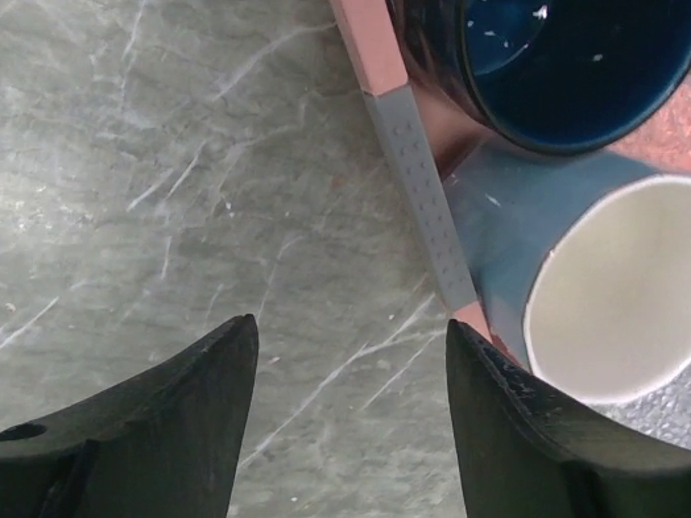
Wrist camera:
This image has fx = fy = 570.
[INFO] greater camera distance (pixel x=608, y=107, pixel x=99, y=230): pixel x=99, y=230
[INFO] pixel x=454, y=74 depth (from camera): 164 mm
[INFO] more distant: pixel x=206, y=203 or pixel x=202, y=393: pixel x=206, y=203
[INFO] depth to pixel x=158, y=218: 239 mm
